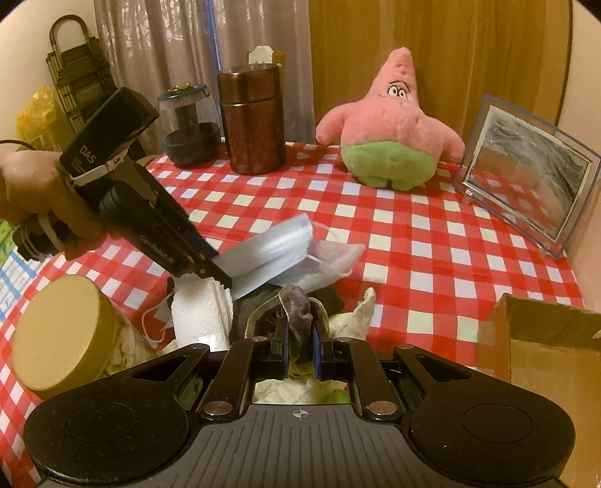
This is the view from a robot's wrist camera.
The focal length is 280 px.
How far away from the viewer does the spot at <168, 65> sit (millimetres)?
Approx. 1291 mm.
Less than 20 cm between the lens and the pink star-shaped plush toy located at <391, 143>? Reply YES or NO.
NO.
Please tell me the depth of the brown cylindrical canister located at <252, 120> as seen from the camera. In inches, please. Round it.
Approx. 17 in.
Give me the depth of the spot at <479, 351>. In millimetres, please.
Approx. 224 mm.
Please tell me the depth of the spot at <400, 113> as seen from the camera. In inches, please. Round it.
Approx. 14 in.
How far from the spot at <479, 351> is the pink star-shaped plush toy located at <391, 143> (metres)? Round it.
Approx. 0.29 m.
